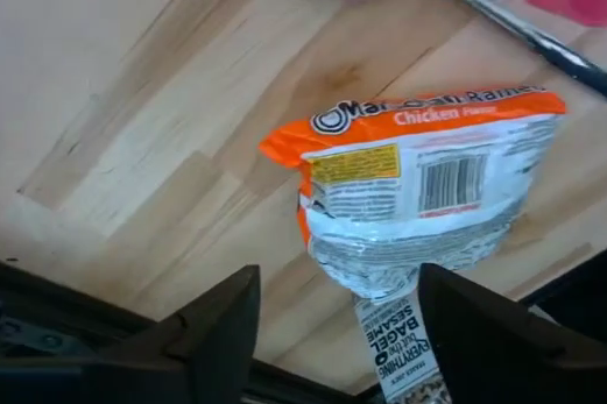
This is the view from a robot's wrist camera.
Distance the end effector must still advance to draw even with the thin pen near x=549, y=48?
8.6 cm.
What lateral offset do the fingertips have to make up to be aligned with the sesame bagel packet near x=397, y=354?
Right by 3.9 cm.
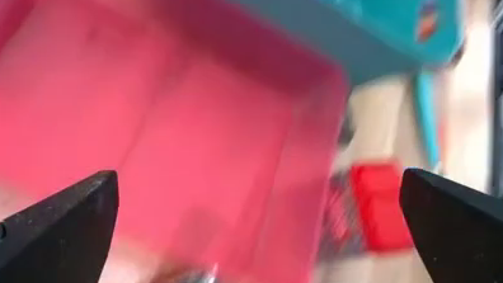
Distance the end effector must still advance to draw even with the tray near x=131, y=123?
19.8 cm.
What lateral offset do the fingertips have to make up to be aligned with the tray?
Left by 8.1 cm.
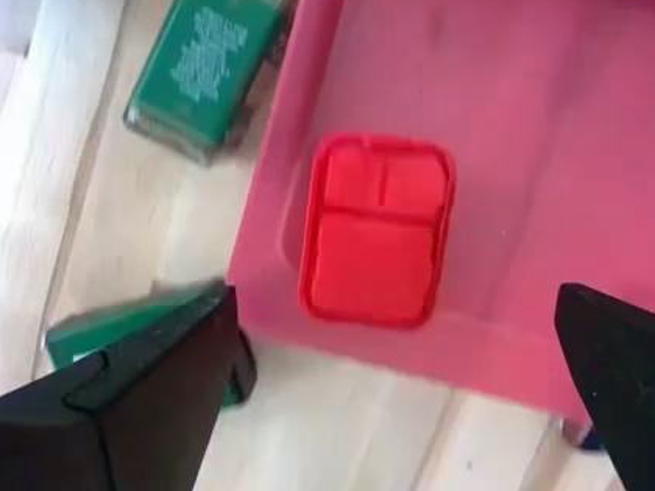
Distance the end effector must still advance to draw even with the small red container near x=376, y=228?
5.9 cm.
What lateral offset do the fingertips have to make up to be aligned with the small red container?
Left by 0.2 cm.
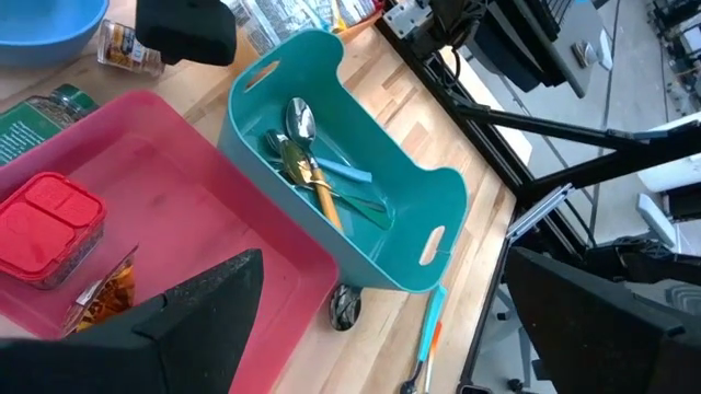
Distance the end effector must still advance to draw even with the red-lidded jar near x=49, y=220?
11.3 cm.
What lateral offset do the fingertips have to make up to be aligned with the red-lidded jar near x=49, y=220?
Left by 20.8 cm.
